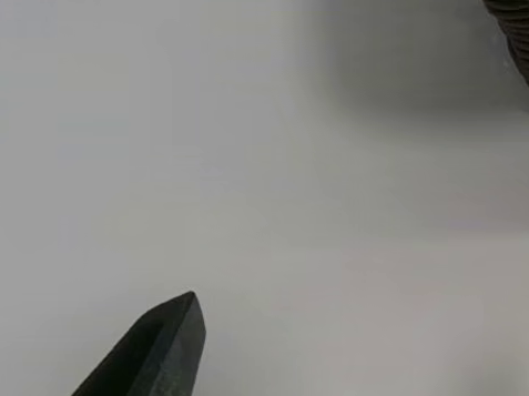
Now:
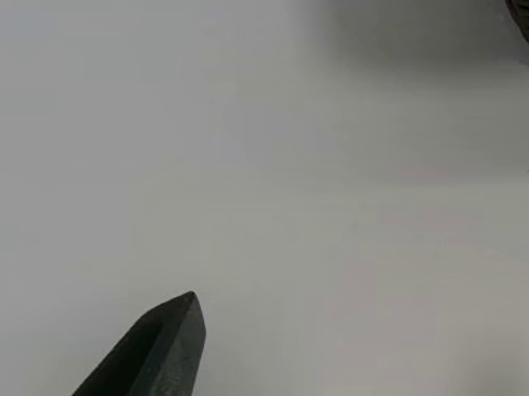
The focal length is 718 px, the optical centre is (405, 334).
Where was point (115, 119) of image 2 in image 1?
[117, 167]
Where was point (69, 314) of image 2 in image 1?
[71, 371]
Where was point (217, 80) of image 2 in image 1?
[219, 127]
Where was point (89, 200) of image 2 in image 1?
[90, 251]
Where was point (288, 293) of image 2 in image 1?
[292, 351]
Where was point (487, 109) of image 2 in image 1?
[492, 159]
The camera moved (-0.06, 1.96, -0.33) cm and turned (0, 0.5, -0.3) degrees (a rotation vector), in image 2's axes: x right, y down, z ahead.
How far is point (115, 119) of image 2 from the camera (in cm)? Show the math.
Same point in image 1: (117, 167)
Lens distortion: small
With the camera's turn undone = (117, 167) rotated by (0, -0.5, 0.3) degrees = (111, 165)
Disparity in y = 165 − 119 = 46 px
Pixels from centre = 165 − 334 = -169 px
Depth = (focal length × move down − pixels from centre × move ahead) / disparity = (718 × 1.96 − (-169) × (-0.33)) / 46 = (1407.28 − 55.77) / 46 = 1351.51 / 46 = 29.4 cm
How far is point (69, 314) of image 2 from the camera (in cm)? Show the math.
Same point in image 1: (71, 371)
Lens distortion: small
With the camera's turn undone = (71, 371) rotated by (0, -0.5, 0.3) degrees = (63, 369)
Disparity in y = 369 − 314 = 55 px
Pixels from centre = 369 − 334 = 35 px
Depth = (focal length × move down − pixels from centre × move ahead) / disparity = (718 × 1.96 − 35 × (-0.33)) / 55 = (1407.28 − (-11.55)) / 55 = 1418.83 / 55 = 25.8 cm
